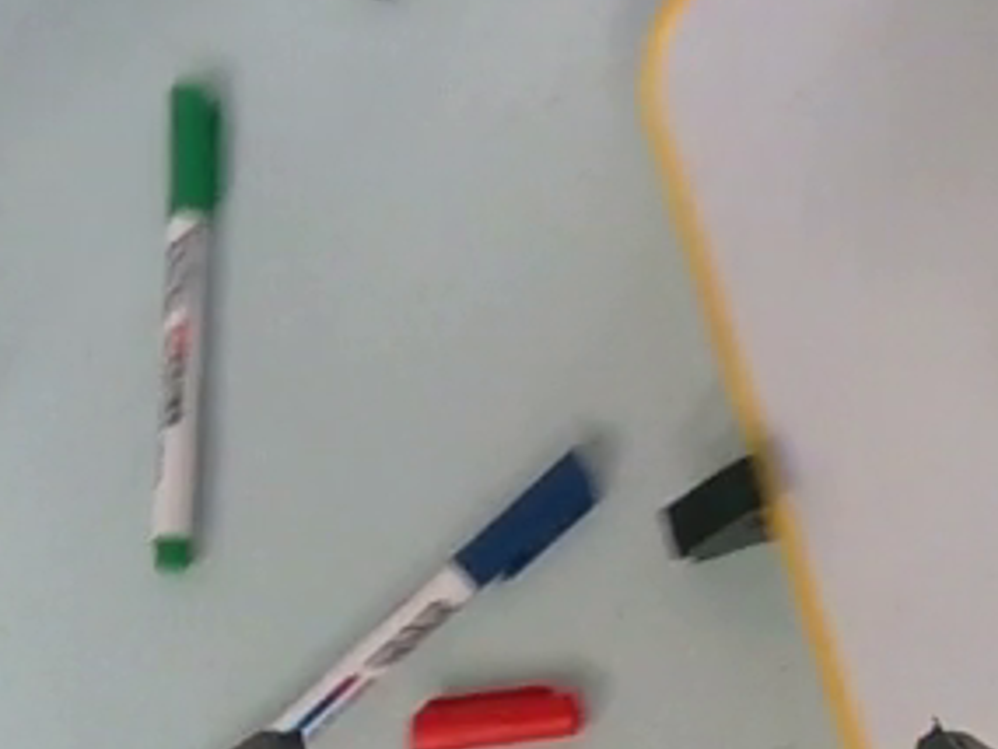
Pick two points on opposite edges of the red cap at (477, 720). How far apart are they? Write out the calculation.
Physical size ≈ 4.1 cm
Opposite edges: (411, 730), (578, 707)
Size in the image = √((578 - 411)² + (730 - 707)²) = 169 px
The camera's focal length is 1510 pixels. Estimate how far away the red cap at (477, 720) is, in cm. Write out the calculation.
Distance = focal length × physical size / size in the image = 1510 × 4.1 / 169 = 36.6 cm
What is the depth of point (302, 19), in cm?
43.3
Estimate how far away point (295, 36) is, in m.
0.43
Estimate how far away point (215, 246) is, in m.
0.42
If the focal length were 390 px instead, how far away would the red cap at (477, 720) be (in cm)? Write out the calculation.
Distance = focal length × physical size / size in the image = 390 × 4.1 / 169 = 9.5 cm
